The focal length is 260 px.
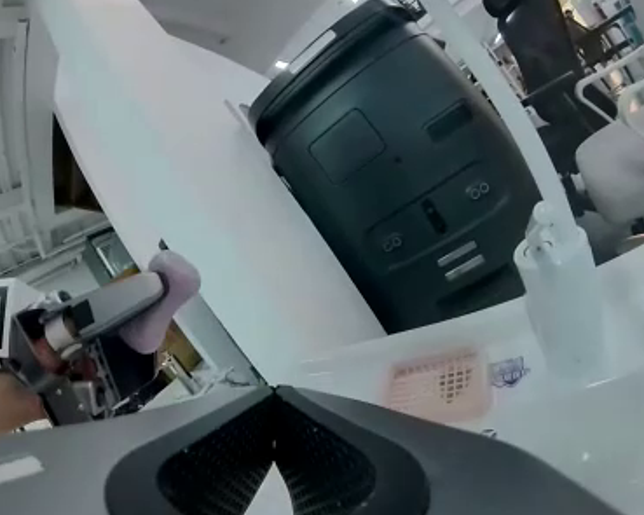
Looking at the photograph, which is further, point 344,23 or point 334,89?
point 334,89

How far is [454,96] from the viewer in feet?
1.690

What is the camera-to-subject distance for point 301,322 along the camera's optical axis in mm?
498

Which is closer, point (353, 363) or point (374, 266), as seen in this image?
point (353, 363)

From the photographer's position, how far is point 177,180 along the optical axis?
452mm

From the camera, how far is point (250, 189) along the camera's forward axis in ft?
1.778

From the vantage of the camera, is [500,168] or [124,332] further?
[500,168]

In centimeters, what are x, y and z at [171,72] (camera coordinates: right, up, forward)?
(-35.5, 46.6, 50.8)

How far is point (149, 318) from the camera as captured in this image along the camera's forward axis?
0.601ft

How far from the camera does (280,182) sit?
618mm

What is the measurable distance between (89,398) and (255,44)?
5.603 metres

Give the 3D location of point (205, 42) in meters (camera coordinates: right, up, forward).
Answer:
(-1.801, 3.598, 3.372)

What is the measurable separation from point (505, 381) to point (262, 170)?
1.917 ft

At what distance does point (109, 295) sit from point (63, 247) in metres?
3.651

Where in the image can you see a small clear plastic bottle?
[559,292]

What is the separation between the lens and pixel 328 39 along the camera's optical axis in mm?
471

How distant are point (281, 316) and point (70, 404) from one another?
366 mm

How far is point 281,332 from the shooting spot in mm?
492
